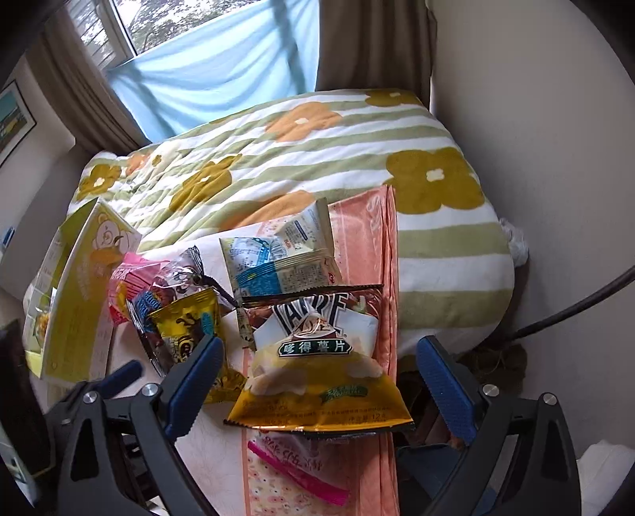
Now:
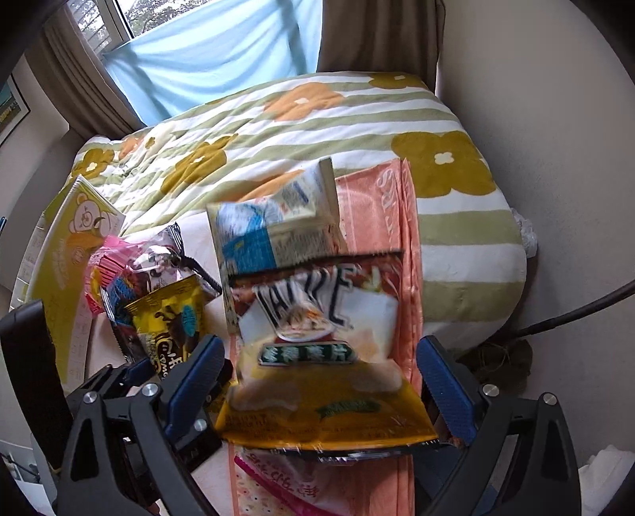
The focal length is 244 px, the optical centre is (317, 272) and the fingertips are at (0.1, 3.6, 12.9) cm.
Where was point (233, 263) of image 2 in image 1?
[247, 290]
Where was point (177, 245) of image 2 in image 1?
[198, 266]
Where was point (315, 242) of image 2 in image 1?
[313, 273]
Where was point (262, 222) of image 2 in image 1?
[269, 256]
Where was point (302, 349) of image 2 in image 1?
[313, 343]
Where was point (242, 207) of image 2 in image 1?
[251, 241]
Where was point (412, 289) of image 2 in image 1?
[390, 298]
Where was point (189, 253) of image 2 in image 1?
[207, 272]
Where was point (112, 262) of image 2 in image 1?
[137, 278]
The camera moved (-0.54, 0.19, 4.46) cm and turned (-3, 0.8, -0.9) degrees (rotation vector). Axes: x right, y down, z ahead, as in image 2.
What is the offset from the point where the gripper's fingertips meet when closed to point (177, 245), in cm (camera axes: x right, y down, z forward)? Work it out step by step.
Same point in image 1: (198, 266)
Lens distortion: too large to triangulate
Depth by eye: about 21.3 cm
Right of the camera: about -13.9 cm
Down from the camera: about -2.6 cm
From the fingertips = (right, down, depth) - fingertips = (-13.9, -2.6, 21.3) - (0.1, 3.6, 12.9) = (-14.0, -6.2, 8.4) cm
Between the fingers? no
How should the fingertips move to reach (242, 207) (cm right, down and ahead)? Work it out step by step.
Same point in image 1: (251, 241)
Lens distortion: too large to triangulate
Depth by eye: about 18.3 cm
Right of the camera: about -6.0 cm
Down from the camera: about -5.1 cm
From the fingertips = (right, down, depth) - fingertips = (-6.0, -5.1, 18.3) - (0.1, 3.6, 12.9) = (-6.1, -8.7, 5.4) cm
Between the fingers? no
